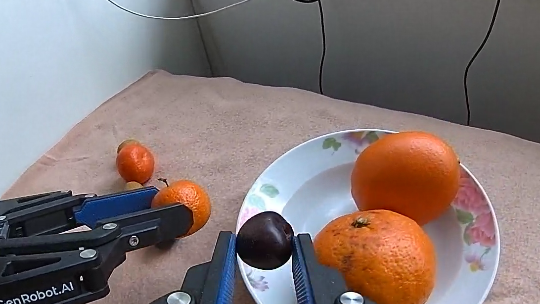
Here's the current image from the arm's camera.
**Question:** For a vector drawn from the large orange seen at (x=408, y=172) to the dark plum in image coordinates, does its horizontal component point right or left? Answer in JSON.
**Answer:** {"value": "left"}

**Question:** After a horizontal mirror of the image, is the dark plum found to the left or right of the large orange seen at (x=408, y=172)? Answer in JSON.
**Answer:** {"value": "right"}

**Question:** If two balls were rolled at equal speed straight from the camera, one to the large orange seen at (x=408, y=172) and one to the dark plum, which object would be hit later, the large orange seen at (x=408, y=172) or the dark plum? Answer in JSON.
**Answer:** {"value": "the large orange"}

